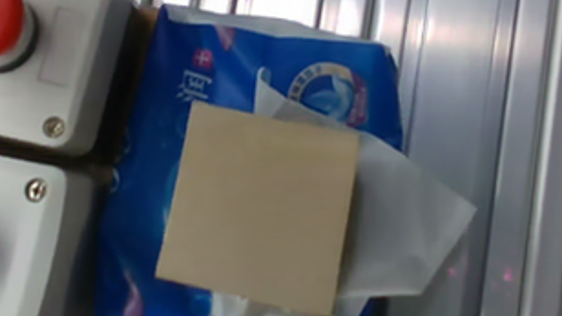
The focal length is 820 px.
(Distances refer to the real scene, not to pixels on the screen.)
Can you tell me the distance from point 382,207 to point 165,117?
0.092 metres

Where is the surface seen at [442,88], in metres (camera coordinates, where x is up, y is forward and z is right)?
(0.031, 0.364, 0.071)

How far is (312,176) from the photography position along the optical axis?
0.890 feet

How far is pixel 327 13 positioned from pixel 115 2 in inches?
4.17

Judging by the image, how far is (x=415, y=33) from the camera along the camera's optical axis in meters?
0.366

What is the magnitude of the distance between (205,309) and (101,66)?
9.9 centimetres

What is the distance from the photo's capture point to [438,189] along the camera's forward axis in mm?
320

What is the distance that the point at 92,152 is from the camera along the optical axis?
0.339m

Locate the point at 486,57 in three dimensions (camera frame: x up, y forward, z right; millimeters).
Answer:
(44, 364, 91)

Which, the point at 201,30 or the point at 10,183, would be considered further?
the point at 201,30

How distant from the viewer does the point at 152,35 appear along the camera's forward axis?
33.1cm

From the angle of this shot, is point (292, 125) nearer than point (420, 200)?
Yes

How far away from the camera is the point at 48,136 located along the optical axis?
0.291 metres

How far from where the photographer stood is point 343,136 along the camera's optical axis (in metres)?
0.272

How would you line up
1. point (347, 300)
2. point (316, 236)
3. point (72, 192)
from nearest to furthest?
point (316, 236) < point (72, 192) < point (347, 300)

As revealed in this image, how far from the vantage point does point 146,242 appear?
1.045ft

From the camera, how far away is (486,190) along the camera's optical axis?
0.359 m

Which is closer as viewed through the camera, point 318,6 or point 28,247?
point 28,247

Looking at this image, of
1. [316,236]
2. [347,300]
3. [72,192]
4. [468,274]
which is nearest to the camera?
[316,236]

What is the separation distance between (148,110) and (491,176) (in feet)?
0.492

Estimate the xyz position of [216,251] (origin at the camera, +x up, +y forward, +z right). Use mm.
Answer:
(-30, 269, -21)

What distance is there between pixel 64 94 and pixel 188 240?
7.2 centimetres
